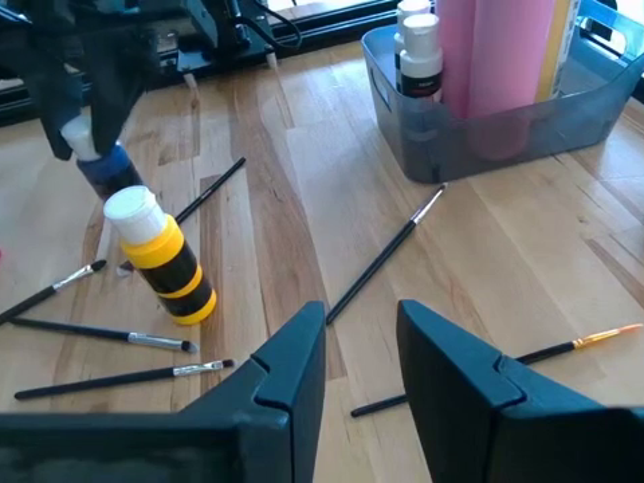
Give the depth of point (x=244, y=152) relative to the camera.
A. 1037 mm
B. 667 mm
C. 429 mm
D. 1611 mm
C
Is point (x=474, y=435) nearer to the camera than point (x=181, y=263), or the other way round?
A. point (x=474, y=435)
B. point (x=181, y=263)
A
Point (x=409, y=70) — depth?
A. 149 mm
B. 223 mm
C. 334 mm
C
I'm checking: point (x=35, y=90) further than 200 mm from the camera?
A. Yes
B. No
A
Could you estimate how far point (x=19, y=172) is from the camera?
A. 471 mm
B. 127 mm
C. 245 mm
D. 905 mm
A
